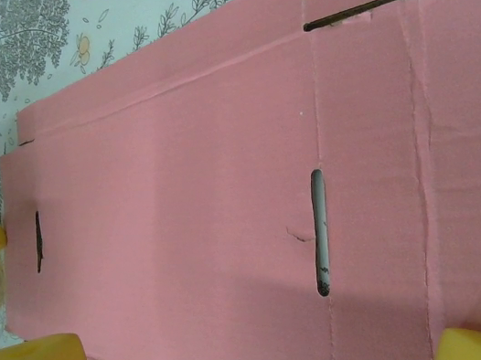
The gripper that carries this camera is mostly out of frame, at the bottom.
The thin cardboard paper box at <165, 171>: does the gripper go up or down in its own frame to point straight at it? up
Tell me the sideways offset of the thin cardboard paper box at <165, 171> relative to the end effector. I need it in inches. left 1.6 in
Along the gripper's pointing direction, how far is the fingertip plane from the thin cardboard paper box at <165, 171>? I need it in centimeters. 8.3 cm
